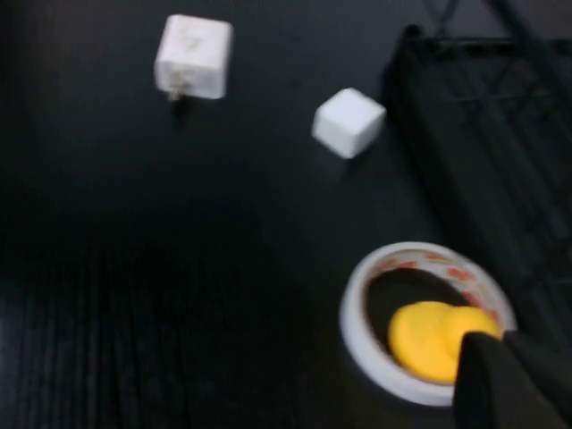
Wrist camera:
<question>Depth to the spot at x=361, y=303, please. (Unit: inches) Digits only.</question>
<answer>12.2</answer>
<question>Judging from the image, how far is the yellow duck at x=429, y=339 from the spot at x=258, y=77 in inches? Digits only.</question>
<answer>9.4</answer>
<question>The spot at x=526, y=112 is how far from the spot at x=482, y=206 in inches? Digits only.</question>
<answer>4.6</answer>
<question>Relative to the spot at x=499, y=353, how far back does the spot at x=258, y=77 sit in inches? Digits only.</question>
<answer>12.5</answer>
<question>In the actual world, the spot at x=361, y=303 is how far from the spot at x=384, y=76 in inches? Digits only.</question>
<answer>8.6</answer>
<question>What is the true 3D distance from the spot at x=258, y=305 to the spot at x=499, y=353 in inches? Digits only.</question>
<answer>8.6</answer>
